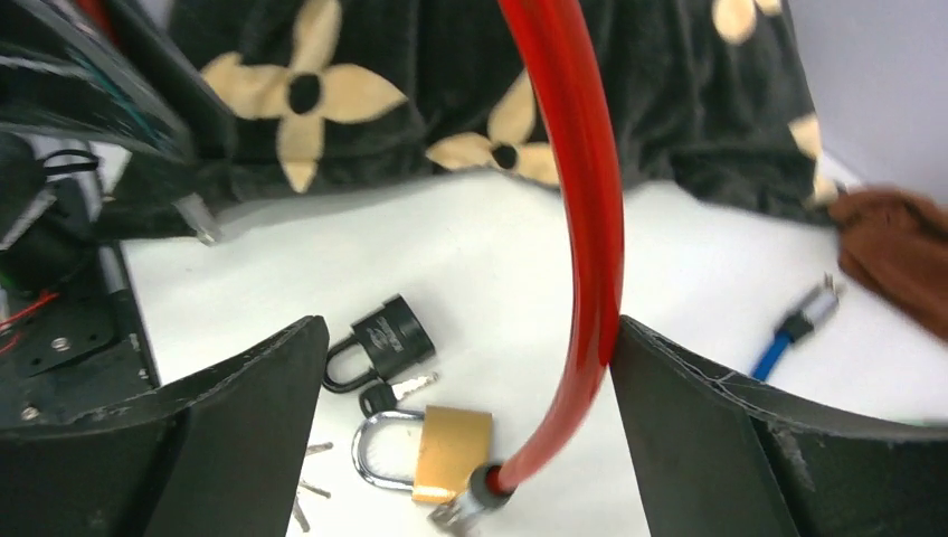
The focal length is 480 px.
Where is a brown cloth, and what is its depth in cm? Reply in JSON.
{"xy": [893, 223], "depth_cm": 43.9}
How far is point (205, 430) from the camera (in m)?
0.081
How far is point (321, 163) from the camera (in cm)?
43.4
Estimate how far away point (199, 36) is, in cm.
38.3
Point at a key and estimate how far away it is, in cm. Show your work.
Location: (380, 397)
Edges: (360, 403), (436, 380)
Size in the image = √((436 − 360)² + (403 − 380)²) = 79 px
Actual size ≈ 6.1 cm
Distance = focal length × actual size ÷ size in the image = 480 × 6.1 ÷ 79 = 37.1 cm
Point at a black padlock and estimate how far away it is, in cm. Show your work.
Location: (389, 336)
Edges: (353, 324), (388, 380)
Size in the image = √((388 − 353)² + (380 − 324)²) = 66 px
Actual size ≈ 5.3 cm
Distance = focal length × actual size ÷ size in the image = 480 × 5.3 ÷ 66 = 38.5 cm
